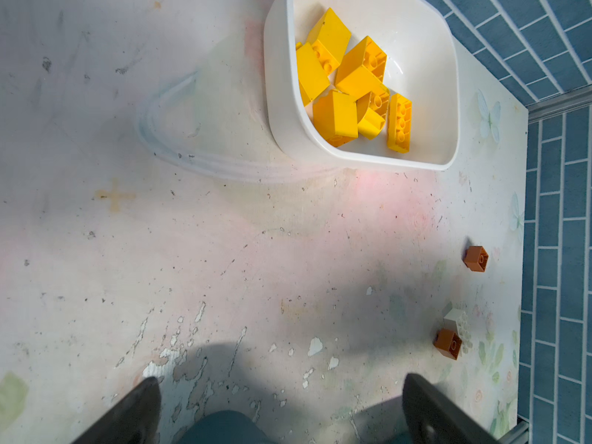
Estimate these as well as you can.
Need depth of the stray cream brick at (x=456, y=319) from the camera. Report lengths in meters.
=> 0.405 metres
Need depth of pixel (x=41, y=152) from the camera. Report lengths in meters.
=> 0.155 metres
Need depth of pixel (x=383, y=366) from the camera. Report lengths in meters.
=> 0.331 metres
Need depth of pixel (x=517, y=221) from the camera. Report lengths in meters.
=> 0.622 metres
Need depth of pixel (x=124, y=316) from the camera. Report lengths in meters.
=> 0.173 metres
